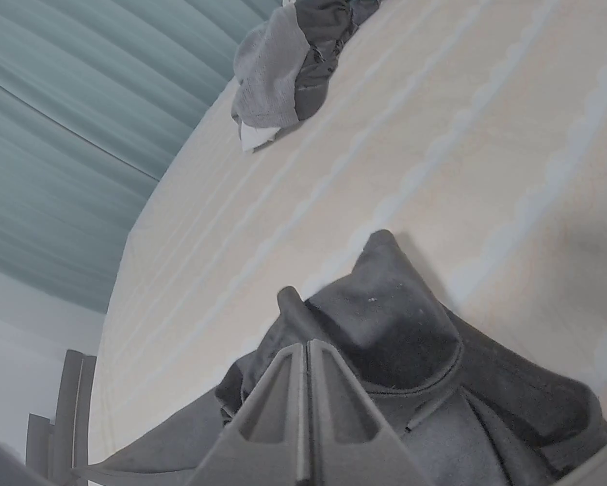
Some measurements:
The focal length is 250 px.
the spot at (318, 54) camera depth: 31.4 centimetres
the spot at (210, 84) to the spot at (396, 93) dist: 141.7 centimetres
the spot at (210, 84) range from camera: 122.6 centimetres
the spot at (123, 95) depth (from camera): 108.4 centimetres
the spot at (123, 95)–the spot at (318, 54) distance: 140.9 centimetres
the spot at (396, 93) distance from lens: 20.7 centimetres
